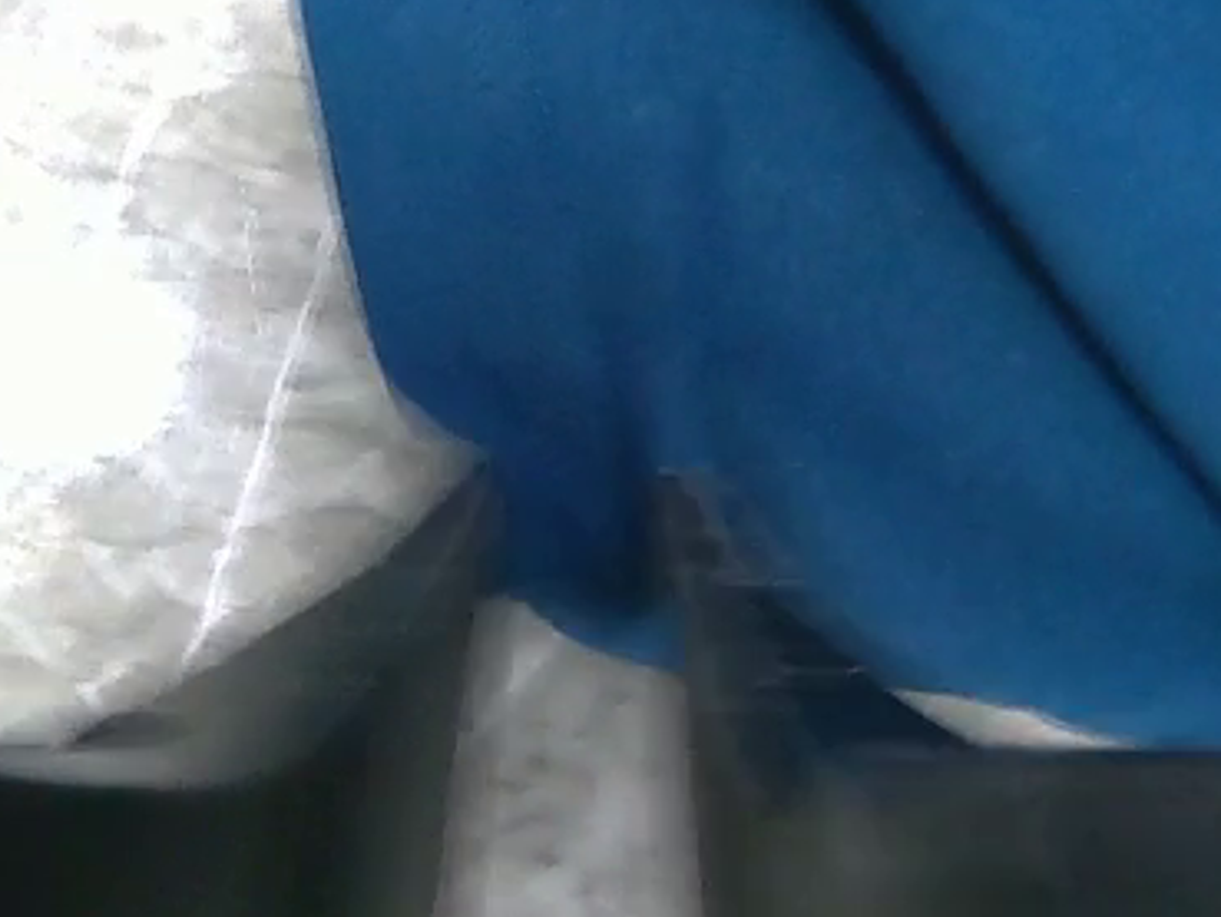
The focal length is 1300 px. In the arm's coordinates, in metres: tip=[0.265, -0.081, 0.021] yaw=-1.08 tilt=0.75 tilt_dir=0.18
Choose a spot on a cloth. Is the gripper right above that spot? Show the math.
Cloth: at (1004, 54)
Spot straight below the gripper: (567, 485)
Gap right in the image ≈ 0.049 m
Gap up in the image ≈ 0.051 m
Image right, in the arm's axes = (cos(yaw), sin(yaw)) = (cos(-1.08), sin(-1.08)) = (0.471, -0.882)
Image up, in the arm's axes = (-sin(yaw), cos(yaw)) = (0.882, 0.471)
Move = gap right × image right + gap up × image up = 0.049 × (0.471, -0.882) + 0.051 × (0.882, 0.471) = (0.068, -0.019) m
New position = tip + move = (0.265, -0.081) + (0.068, -0.019) = (0.333, -0.100) m
Length of the move = √(0.068² + (-0.019)²) = 0.071 m
Lined up (within 0.02 m)? 0.071 ≥ 0.02, so no
